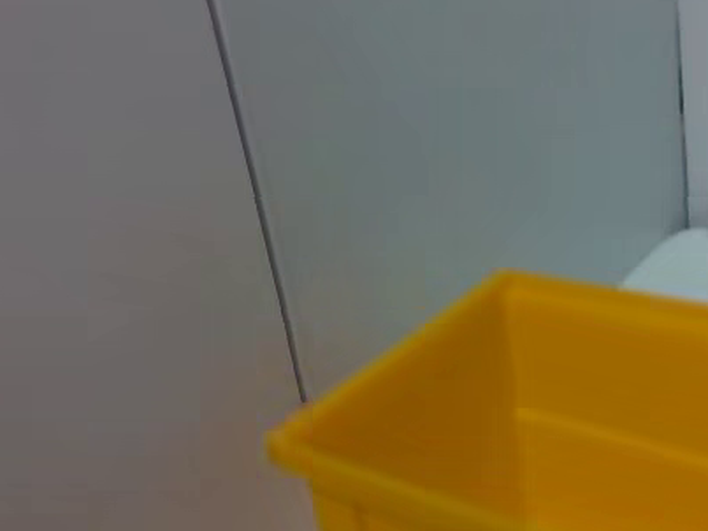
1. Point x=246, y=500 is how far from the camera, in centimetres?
Its depth is about 42.2 cm.
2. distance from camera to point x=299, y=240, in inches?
Roughly 16.8 in.
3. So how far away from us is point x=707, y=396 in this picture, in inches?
The camera is 15.0 in from point x=707, y=396.
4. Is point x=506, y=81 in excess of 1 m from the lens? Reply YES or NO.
NO
